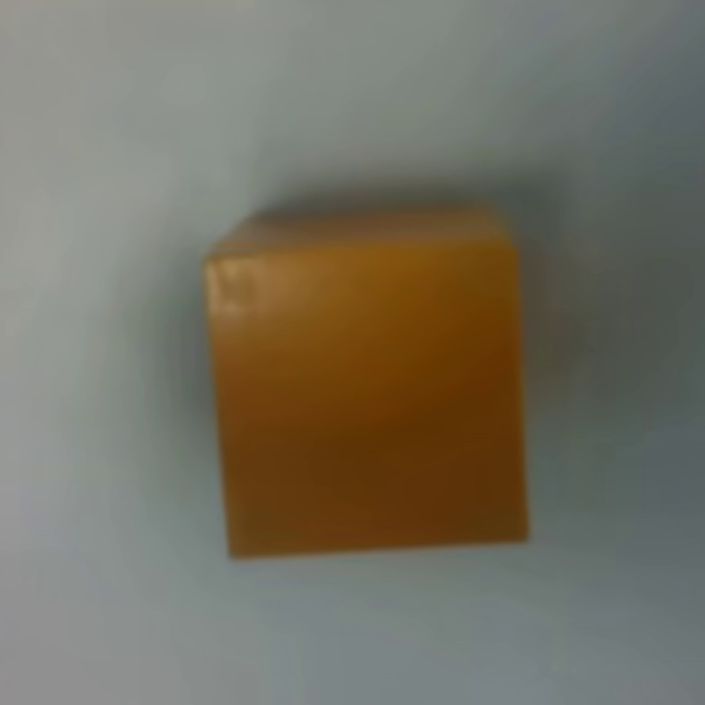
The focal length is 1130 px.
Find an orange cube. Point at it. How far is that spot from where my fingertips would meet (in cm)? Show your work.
Where the fingertips would meet: at (405, 620), depth: about 12.0 cm
Orange cube: at (369, 382), depth: about 14.2 cm
Forward = object depth - fingertip depth = 14.2 - 12.0 = 2.2 cm
Right of the fingertips: about -0.4 cm
Down from the fingertips: about -2.4 cm
Distance = sqrt(forward^2 + right^2 + down^2) = sqrt(2.2^2 + (-0.4)^2 + (-2.4)^2) = 3.3 cm
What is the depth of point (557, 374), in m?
0.177
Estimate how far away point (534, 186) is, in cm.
17.0
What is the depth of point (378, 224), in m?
0.159
